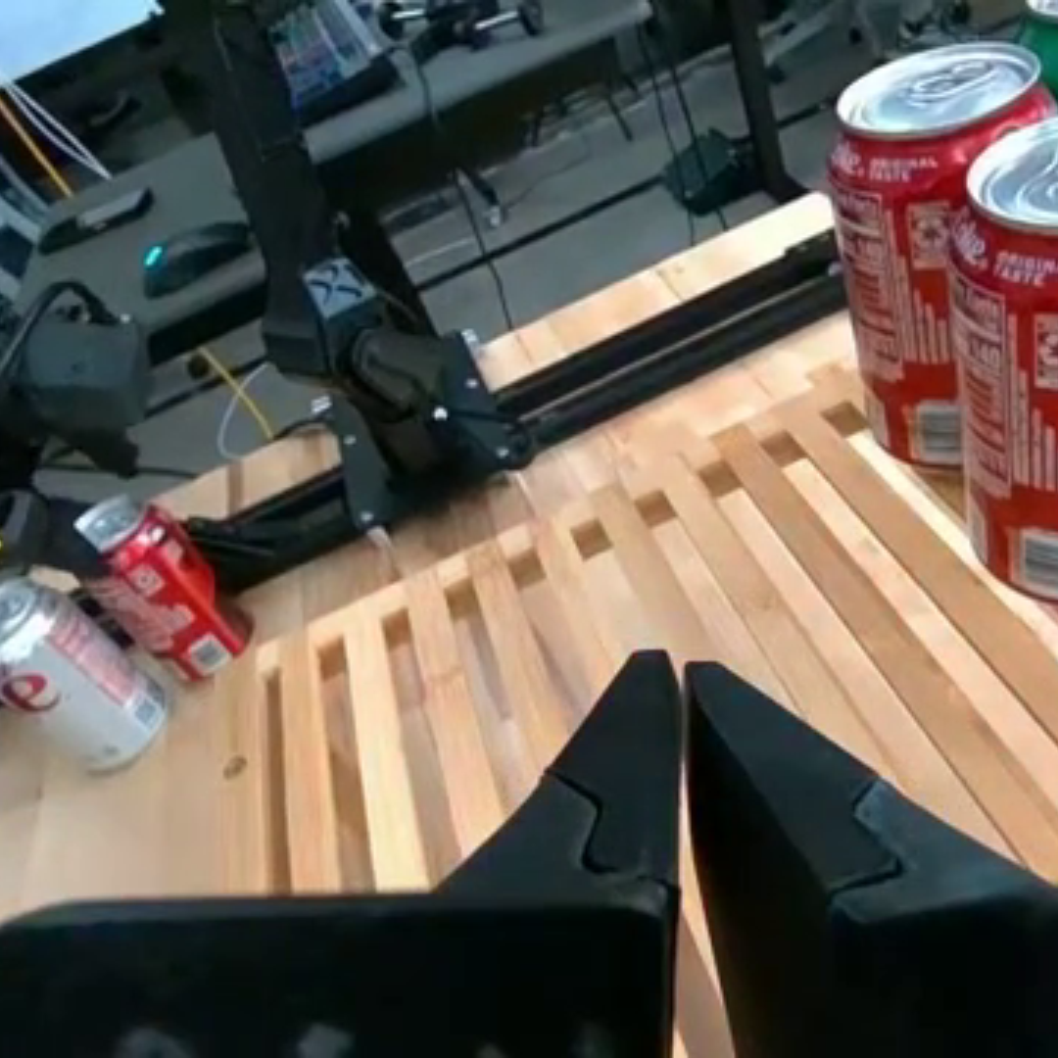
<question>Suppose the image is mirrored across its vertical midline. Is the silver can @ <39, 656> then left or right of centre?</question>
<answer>right</answer>
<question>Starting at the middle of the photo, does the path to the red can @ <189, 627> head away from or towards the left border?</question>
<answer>towards</answer>
